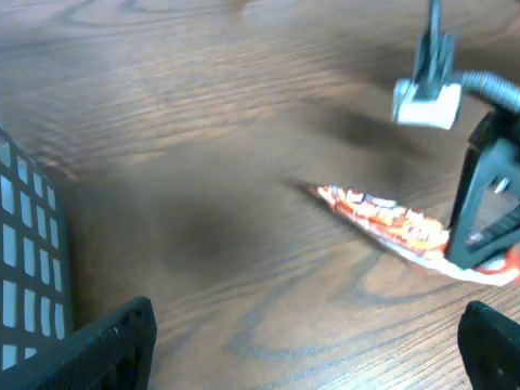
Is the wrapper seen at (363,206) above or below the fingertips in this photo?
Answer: Above
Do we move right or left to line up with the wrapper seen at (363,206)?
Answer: Right
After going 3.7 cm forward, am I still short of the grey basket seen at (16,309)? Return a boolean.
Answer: True
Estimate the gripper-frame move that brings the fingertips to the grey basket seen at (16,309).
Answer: Left by 16.9 cm, down by 7.6 cm, forward by 8.1 cm
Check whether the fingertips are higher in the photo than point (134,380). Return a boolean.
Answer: True
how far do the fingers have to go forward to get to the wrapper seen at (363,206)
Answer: About 23.2 cm
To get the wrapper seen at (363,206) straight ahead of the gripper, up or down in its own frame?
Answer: Down
